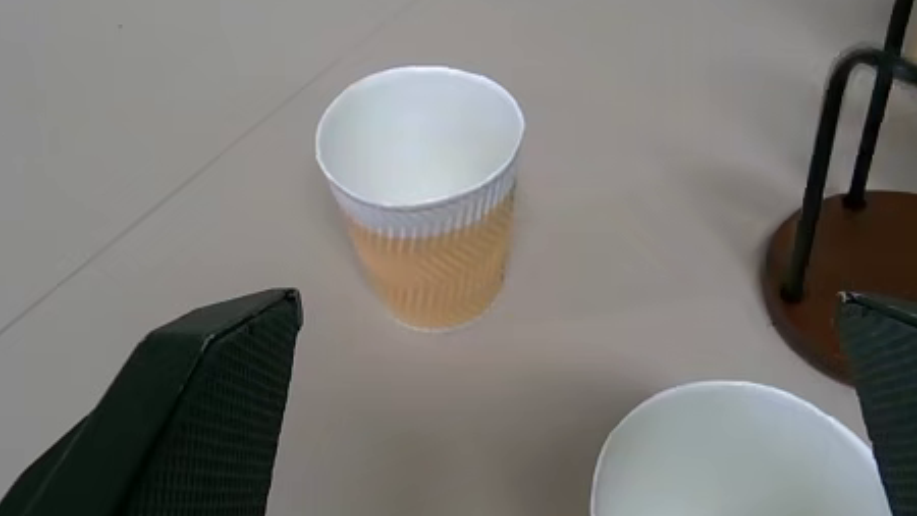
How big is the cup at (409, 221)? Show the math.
True size ≈ 9.6 cm
Endpoints: (398, 318), (427, 65)
Apparent size = sqrt((427 - 398)^2 + (318 - 65)^2) = 255 px
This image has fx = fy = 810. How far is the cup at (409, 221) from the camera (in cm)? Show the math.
Depth = focal length * true size / apparent size = 810 * 9.6 / 255 = 30.5 cm
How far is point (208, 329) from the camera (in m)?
0.080
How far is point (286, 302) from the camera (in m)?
0.099
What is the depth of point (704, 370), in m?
0.305
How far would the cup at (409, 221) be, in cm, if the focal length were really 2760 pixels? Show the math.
Depth = focal length * true size / apparent size = 2760 * 9.6 / 255 = 103.9 cm
